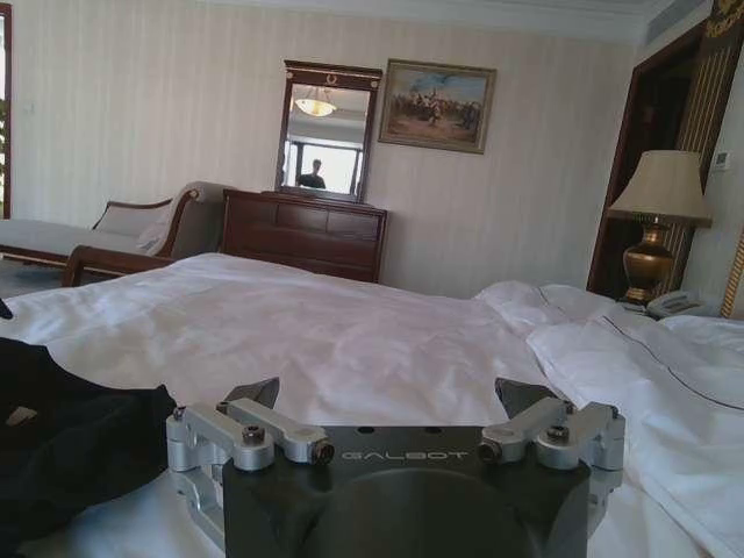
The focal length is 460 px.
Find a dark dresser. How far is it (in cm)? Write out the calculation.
Position in the image: (316, 235)
Opposite edges: (225, 223), (381, 245)
Size in pixels = sqrt((381 - 225)**2 + (245 - 223)**2) = 158 px
Physical size ~ 112.0 cm
Depth = focal length * physical size / size in pixels = 460 * 112.0 / 158 = 326.1 cm
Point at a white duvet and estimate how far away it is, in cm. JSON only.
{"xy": [360, 353], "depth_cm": 81.6}
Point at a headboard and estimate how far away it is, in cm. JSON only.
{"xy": [732, 307], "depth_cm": 183.2}
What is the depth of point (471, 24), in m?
3.274
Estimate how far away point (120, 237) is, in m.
3.437
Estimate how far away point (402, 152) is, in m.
3.469
